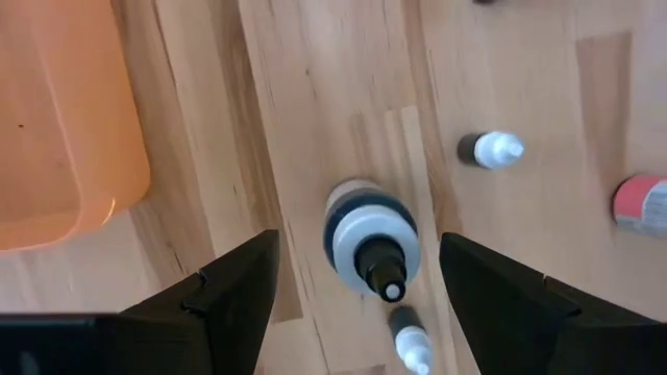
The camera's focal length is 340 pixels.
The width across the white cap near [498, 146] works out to 2.2 centimeters.
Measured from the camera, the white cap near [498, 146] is 15.8 centimeters away.
